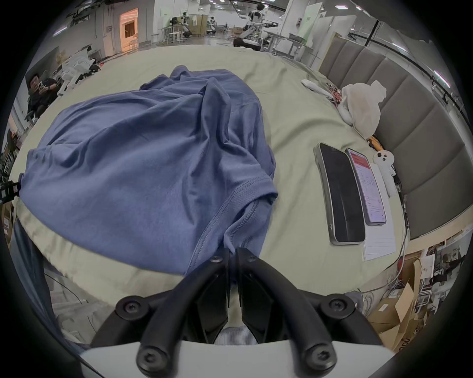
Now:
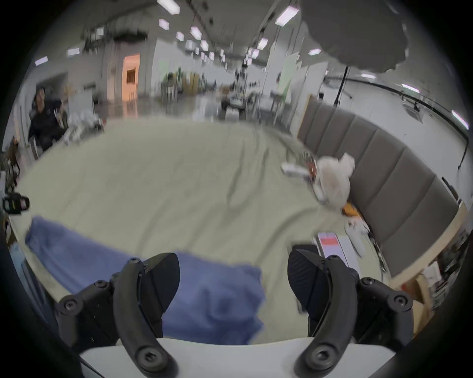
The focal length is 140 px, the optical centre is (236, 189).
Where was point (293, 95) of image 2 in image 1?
[315, 41]
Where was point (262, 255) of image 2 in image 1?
[282, 146]
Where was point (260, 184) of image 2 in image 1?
[277, 86]
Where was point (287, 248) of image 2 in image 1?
[314, 149]
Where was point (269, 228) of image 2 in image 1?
[289, 121]
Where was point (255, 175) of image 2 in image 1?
[270, 79]
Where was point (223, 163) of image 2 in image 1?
[233, 67]
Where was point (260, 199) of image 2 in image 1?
[277, 96]
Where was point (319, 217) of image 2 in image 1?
[347, 134]
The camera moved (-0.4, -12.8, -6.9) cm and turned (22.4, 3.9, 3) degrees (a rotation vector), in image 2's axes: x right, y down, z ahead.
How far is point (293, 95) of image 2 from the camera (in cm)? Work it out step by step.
Same point in image 1: (315, 41)
Lens distortion: too large to triangulate
Estimated depth ≈ 289.1 cm
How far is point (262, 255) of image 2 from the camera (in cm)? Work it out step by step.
Same point in image 1: (282, 146)
Lens distortion: too large to triangulate
Estimated depth ≈ 27.5 cm
